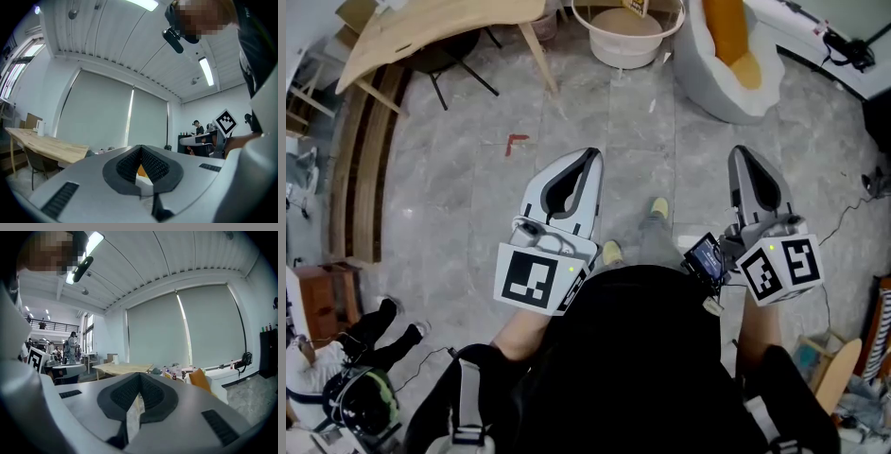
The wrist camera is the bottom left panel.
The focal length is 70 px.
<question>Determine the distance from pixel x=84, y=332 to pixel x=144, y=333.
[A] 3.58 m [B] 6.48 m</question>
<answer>B</answer>
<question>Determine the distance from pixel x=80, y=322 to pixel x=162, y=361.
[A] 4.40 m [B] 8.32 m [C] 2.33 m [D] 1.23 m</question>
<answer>B</answer>
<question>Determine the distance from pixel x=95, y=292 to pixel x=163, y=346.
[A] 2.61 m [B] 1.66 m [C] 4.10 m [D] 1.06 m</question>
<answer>A</answer>
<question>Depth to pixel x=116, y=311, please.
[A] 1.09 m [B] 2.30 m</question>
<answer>B</answer>
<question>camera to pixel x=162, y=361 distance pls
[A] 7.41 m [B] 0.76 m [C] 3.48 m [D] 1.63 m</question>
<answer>D</answer>
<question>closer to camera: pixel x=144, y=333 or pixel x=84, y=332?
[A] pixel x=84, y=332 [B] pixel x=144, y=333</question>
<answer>B</answer>
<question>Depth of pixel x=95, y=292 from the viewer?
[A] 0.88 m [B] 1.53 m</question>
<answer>B</answer>
